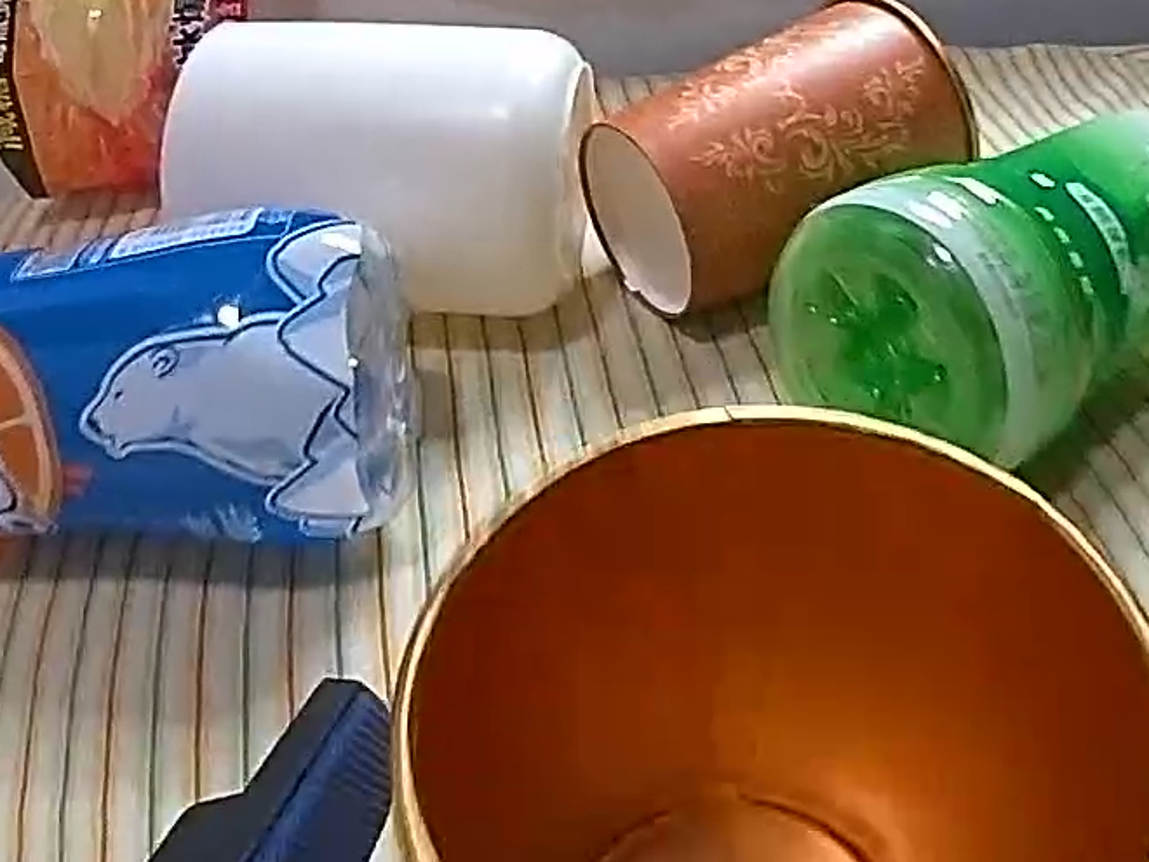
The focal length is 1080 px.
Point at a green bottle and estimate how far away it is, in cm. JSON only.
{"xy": [961, 305], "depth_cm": 18.9}
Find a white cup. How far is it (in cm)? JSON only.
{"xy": [429, 133], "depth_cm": 22.5}
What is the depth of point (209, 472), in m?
0.17
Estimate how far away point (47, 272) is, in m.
0.17
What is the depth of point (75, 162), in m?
0.28
